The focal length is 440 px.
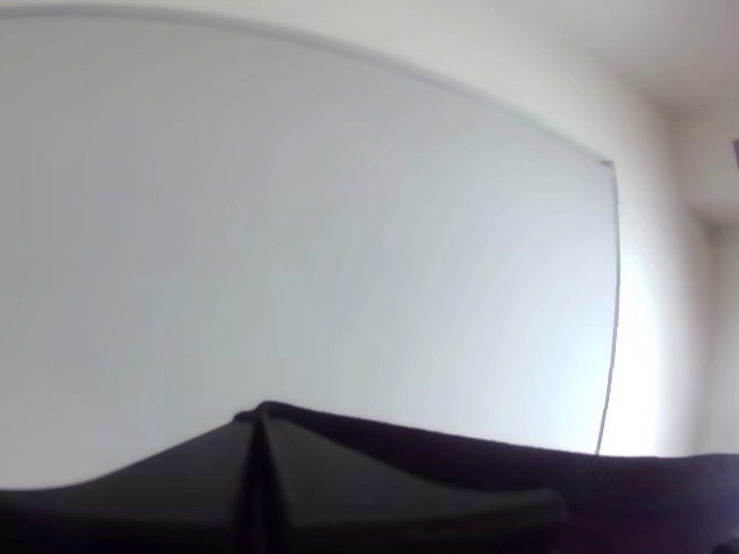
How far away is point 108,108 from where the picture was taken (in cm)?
63.6

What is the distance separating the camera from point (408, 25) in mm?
905

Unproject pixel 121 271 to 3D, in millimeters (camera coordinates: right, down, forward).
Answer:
(-397, -14, 633)

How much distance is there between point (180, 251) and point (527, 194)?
30.84 inches

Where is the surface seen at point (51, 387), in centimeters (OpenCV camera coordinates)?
(-51.1, 18.0, 57.0)

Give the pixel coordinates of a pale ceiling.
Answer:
(672,27)

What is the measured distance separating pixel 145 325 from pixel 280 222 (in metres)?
0.289

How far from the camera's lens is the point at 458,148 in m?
0.927

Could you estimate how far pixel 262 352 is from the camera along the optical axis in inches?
28.56

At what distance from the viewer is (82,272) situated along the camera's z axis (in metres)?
0.606

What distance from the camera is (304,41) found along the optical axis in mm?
797

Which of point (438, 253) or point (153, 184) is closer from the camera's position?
point (153, 184)

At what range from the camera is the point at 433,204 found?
88.7 cm

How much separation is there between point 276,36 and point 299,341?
0.594m

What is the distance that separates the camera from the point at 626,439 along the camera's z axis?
1171 mm

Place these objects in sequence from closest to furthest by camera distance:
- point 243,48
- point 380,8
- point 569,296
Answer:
point 243,48
point 380,8
point 569,296

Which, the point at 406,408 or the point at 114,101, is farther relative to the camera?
the point at 406,408

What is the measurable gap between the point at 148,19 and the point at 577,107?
112.3 centimetres
